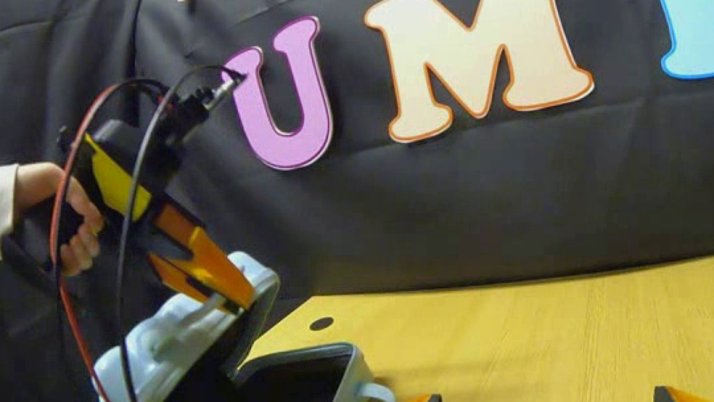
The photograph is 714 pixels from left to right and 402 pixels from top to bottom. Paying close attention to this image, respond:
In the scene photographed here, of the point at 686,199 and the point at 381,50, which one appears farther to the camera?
the point at 381,50

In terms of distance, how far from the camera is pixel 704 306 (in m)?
0.425

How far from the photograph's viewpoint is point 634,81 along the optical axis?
21.56 inches

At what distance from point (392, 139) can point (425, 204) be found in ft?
0.498

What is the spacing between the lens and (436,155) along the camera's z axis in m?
0.752

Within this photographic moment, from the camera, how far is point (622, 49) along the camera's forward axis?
54.7cm

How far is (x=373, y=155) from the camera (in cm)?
81.4

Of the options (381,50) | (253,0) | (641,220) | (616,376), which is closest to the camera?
(616,376)

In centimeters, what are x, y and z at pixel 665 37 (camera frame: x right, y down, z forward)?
(46.6, -32.2, 50.2)

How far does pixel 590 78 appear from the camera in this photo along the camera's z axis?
0.586 meters

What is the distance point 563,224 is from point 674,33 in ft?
1.421

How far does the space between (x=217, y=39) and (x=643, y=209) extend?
3.456 ft

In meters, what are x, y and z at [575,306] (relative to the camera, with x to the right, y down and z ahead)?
(0.339, 0.195, 0.586)

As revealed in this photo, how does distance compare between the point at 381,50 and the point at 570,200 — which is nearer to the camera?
the point at 570,200

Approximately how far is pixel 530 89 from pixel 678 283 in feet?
1.480

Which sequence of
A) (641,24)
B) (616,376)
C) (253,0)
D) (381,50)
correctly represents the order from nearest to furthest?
1. (616,376)
2. (641,24)
3. (381,50)
4. (253,0)

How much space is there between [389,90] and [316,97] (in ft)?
0.503

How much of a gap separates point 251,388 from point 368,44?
0.698 metres

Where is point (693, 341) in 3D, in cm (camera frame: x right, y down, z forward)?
(40.3, 21.0, 37.4)

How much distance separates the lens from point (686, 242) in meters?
0.557

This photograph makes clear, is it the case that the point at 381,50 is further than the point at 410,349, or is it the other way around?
the point at 381,50

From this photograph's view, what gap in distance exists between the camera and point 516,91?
0.656 meters

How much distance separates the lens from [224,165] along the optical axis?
3.351ft
